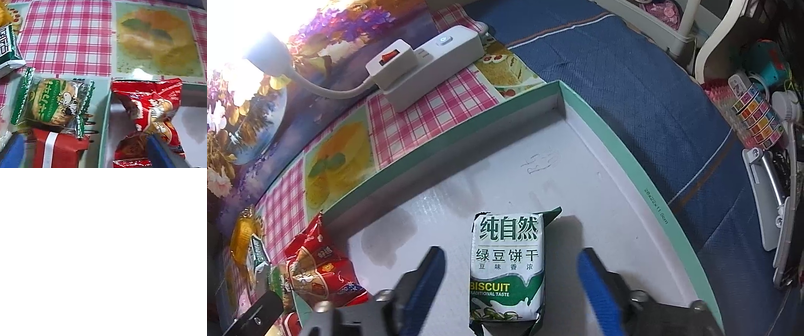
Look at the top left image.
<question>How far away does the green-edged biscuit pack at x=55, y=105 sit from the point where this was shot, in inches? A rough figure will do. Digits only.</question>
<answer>7</answer>
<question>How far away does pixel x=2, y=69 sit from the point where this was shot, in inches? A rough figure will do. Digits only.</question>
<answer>7</answer>
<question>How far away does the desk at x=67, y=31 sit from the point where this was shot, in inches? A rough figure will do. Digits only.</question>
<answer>9</answer>
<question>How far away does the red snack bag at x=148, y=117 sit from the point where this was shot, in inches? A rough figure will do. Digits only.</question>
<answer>6</answer>
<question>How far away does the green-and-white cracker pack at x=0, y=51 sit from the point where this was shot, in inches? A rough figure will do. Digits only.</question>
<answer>7</answer>
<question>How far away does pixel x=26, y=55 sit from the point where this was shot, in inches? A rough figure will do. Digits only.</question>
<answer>9</answer>
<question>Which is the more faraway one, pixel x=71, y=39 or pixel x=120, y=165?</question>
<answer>pixel x=71, y=39</answer>
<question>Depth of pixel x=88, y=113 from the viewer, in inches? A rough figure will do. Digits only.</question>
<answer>8</answer>
